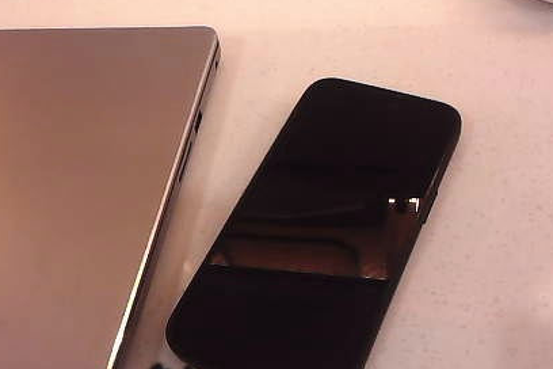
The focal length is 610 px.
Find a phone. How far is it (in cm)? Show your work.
Location: (277, 316)
Endpoints: (242, 197), (400, 276)
Size in the image = √((400 - 242)² + (276 - 197)²) = 177 px
Physical size ≈ 7.9 cm
Distance from the camera = focal length × physical size / size in the image = 610 × 7.9 / 177 = 27.2 cm
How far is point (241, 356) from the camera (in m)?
0.24
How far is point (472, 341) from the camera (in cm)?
24.1
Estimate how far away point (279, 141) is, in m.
0.31
